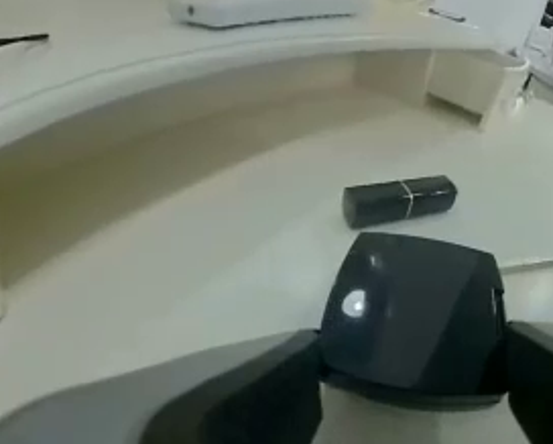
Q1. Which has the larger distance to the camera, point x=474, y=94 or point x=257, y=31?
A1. point x=474, y=94

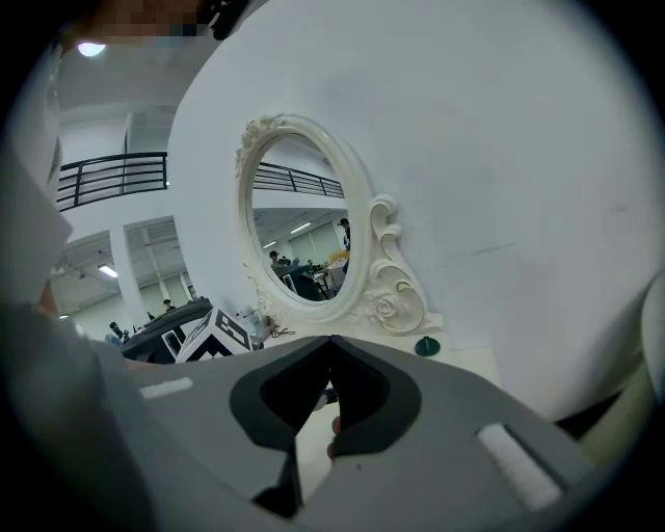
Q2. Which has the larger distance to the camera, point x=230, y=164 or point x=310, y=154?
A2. point x=230, y=164

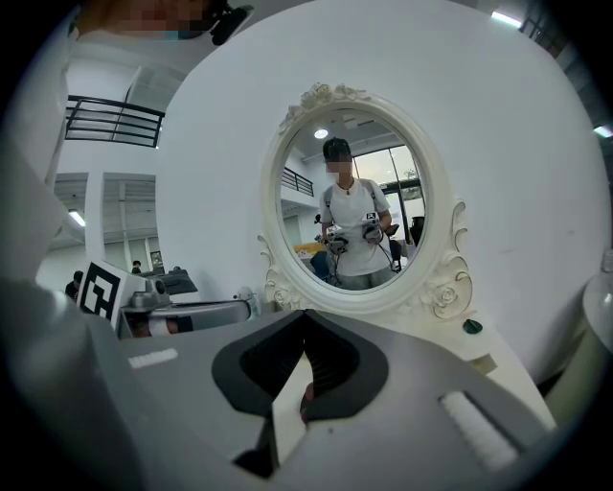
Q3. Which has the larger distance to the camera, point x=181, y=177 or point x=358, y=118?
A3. point x=181, y=177

